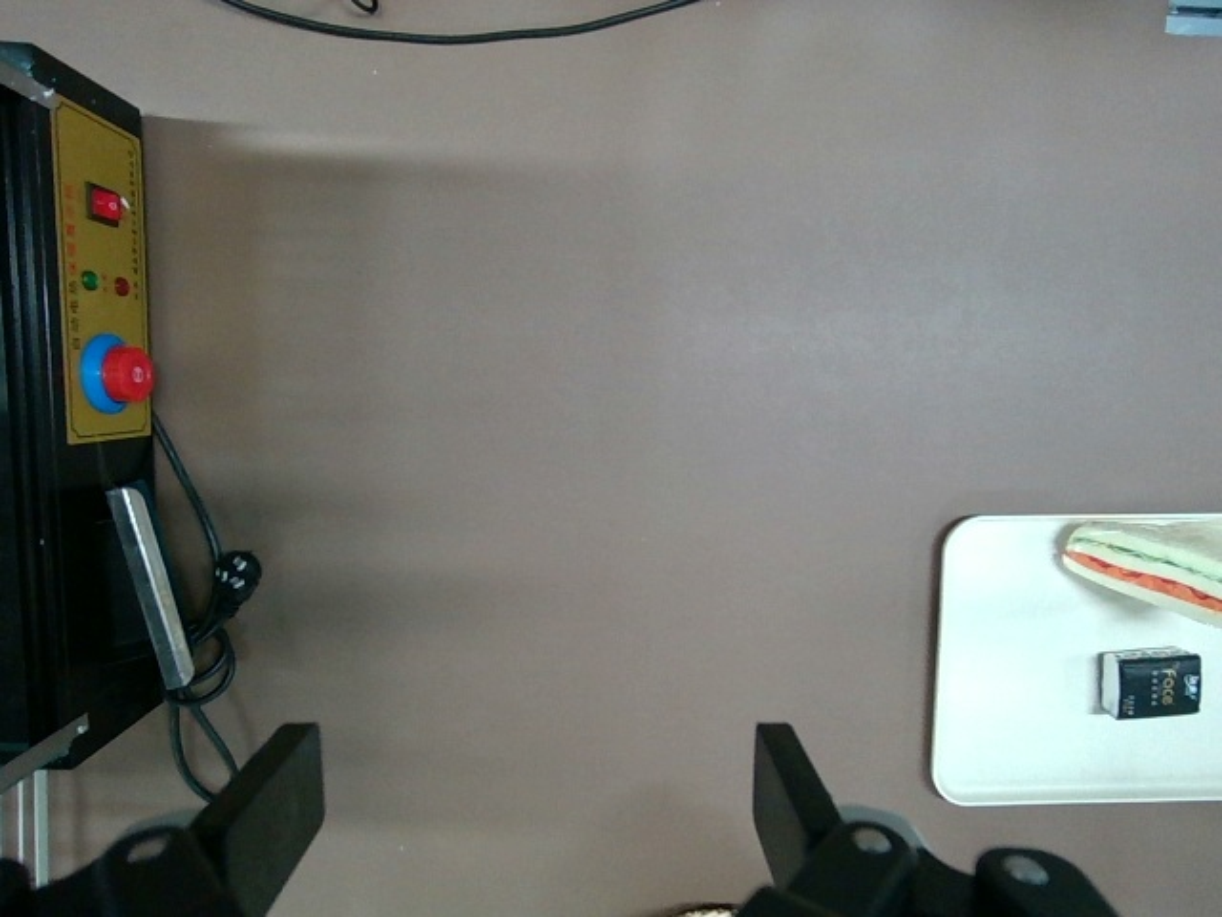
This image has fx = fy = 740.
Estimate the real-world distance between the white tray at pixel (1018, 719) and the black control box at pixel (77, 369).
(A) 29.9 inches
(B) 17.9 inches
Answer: (A) 29.9 inches
